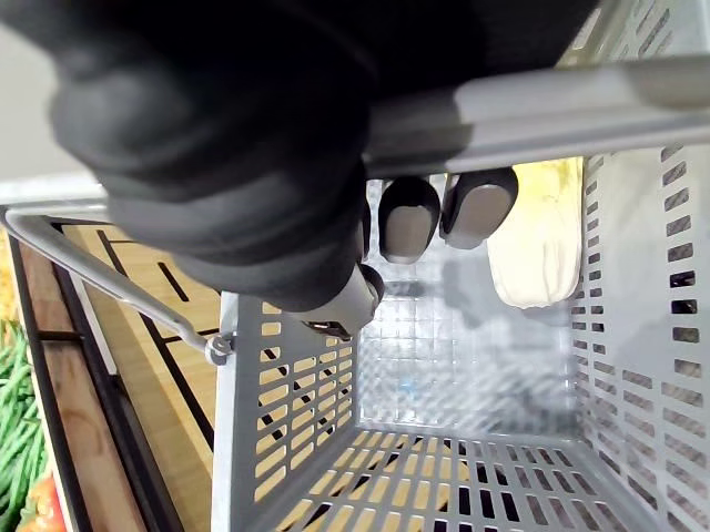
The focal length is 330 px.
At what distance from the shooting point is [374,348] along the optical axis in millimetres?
337

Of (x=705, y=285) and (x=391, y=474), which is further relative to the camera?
(x=391, y=474)

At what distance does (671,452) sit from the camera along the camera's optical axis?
0.165 m

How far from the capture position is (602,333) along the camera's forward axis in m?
0.237

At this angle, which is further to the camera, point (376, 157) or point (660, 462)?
point (660, 462)

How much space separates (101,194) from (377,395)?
28.7 centimetres

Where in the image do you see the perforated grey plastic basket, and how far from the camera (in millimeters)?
(288,466), 242 millimeters

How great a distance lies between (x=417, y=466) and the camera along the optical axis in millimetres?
257

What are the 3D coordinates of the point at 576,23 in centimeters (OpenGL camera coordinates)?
(3.6, 4.0, -5.1)

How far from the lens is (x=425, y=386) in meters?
0.322

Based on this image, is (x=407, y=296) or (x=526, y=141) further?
(x=407, y=296)

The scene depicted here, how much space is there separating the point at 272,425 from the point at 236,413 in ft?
0.116

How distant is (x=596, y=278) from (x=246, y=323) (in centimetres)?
24.7

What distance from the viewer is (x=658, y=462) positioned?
0.580ft

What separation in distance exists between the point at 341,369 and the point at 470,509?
0.138m

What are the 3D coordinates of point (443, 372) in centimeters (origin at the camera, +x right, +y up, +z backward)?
(9.3, -9.0, -32.0)

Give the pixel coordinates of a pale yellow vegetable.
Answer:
[538,243]

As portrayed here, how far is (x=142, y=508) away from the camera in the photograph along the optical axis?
1.186 feet

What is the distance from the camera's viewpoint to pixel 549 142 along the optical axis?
0.203 ft
